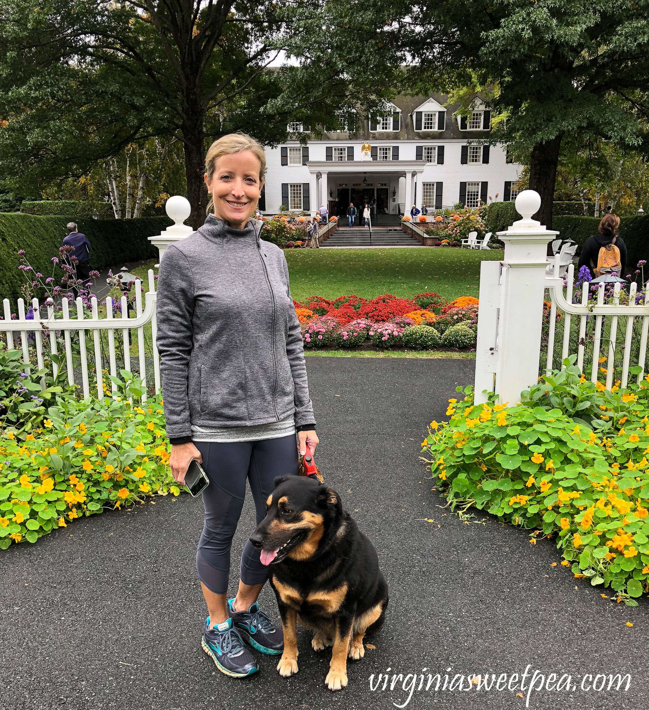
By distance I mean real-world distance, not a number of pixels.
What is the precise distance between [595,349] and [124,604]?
3966mm

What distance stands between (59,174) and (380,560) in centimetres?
1810

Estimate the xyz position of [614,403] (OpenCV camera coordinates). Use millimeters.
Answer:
(2188, 364, 4293)

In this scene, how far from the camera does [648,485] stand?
317 cm

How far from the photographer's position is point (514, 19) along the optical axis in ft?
38.3

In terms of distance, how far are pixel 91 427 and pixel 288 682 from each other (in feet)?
7.81

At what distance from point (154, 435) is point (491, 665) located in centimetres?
284

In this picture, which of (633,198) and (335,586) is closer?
(335,586)

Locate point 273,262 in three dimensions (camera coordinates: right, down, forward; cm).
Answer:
(-21, -38, 234)

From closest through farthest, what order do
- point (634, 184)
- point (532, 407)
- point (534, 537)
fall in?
point (534, 537) < point (532, 407) < point (634, 184)

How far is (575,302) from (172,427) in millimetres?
4651

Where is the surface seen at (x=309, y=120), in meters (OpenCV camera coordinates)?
(-0.49, -7.73, 18.80)

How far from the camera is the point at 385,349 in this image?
8781 millimetres

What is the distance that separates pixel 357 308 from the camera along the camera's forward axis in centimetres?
1054

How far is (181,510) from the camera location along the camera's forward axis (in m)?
3.87

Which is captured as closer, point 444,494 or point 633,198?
point 444,494

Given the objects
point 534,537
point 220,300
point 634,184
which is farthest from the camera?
point 634,184

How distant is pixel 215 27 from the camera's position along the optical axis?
17422mm

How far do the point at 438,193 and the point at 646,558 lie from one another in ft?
135

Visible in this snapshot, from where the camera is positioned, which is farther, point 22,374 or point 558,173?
point 558,173

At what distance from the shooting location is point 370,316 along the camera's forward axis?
9.76 m

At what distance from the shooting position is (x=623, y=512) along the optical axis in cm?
305

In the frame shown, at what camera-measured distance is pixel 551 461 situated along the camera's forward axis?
3.56 m
